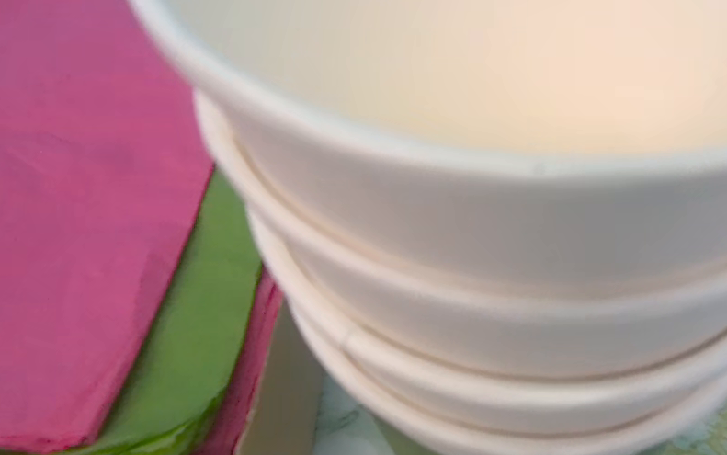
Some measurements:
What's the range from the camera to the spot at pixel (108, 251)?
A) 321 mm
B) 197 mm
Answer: B) 197 mm
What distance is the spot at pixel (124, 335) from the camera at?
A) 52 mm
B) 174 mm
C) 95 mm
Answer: B) 174 mm
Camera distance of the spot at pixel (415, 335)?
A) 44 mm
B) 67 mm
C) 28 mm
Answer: B) 67 mm
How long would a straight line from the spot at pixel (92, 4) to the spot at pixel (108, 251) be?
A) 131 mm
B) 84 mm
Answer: A) 131 mm
